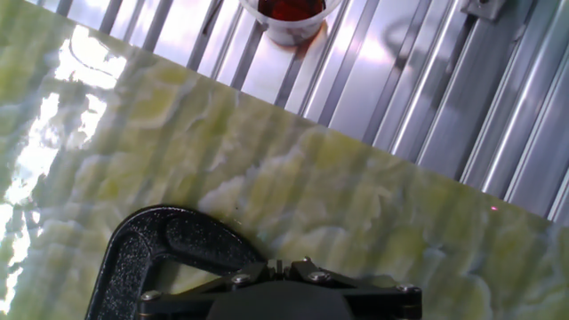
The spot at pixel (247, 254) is 1.8 cm above the work surface.
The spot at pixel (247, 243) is 1.5 cm above the work surface.
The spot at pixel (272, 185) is 0.0 cm above the work surface.
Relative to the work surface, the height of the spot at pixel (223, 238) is 1.6 cm.
